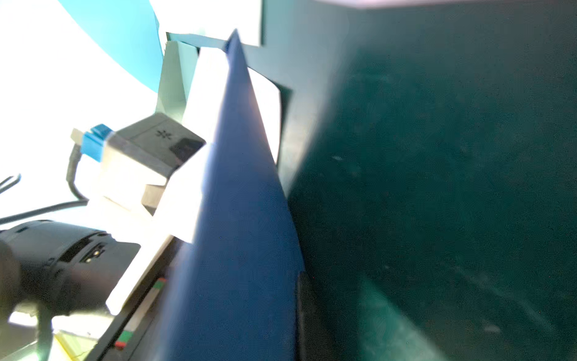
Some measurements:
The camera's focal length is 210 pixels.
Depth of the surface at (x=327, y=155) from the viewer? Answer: Measured from the camera, the surface at (x=327, y=155) is 102 mm away.
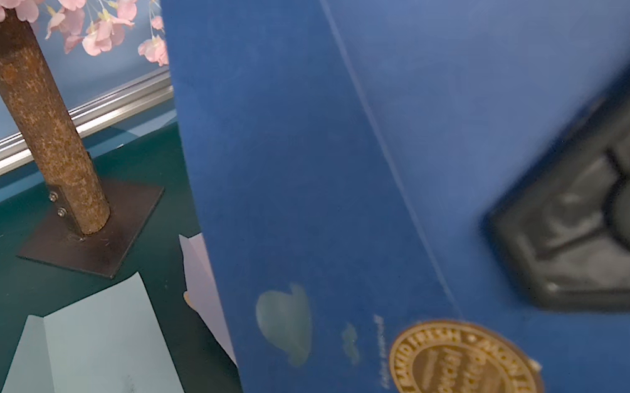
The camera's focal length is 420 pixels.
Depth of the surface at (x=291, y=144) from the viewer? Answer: Measured from the camera, the surface at (x=291, y=144) is 71 mm away.
